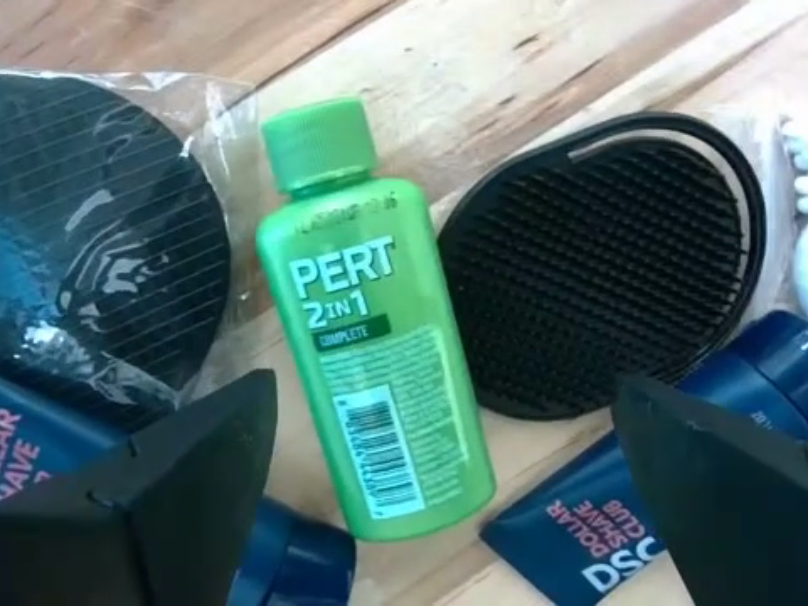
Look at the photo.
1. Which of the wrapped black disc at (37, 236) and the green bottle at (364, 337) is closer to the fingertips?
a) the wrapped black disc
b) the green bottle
b)
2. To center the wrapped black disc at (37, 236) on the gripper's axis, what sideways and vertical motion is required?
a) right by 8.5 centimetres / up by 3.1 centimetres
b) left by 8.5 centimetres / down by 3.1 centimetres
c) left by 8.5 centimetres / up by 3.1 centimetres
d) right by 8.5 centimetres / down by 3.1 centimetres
c)
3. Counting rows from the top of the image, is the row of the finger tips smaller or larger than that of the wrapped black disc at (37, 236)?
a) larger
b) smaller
a)
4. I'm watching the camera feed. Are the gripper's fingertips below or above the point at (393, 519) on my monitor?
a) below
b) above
b)
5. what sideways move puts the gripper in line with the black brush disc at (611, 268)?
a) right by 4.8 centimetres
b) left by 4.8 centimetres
a)
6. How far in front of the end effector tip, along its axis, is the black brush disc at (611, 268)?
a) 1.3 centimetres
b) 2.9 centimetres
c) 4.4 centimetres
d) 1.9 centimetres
c)
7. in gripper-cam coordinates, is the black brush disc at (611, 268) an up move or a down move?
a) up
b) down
a)
